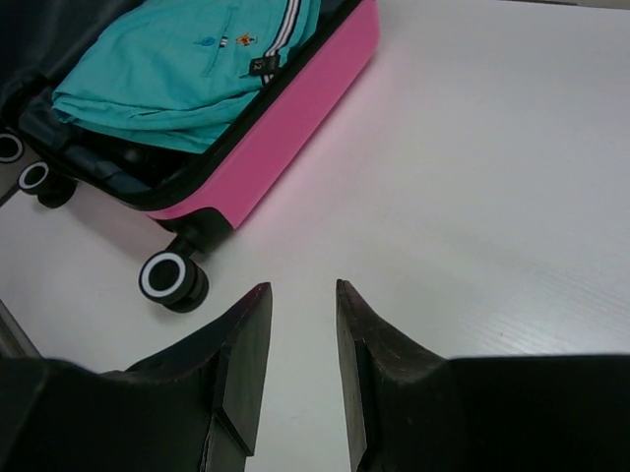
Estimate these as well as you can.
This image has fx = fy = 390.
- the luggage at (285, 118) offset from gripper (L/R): left 26 millimetres
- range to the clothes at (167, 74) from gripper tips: 406 millimetres
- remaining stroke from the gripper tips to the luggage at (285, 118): 280 millimetres
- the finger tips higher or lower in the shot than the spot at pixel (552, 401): higher
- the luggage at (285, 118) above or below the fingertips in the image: above
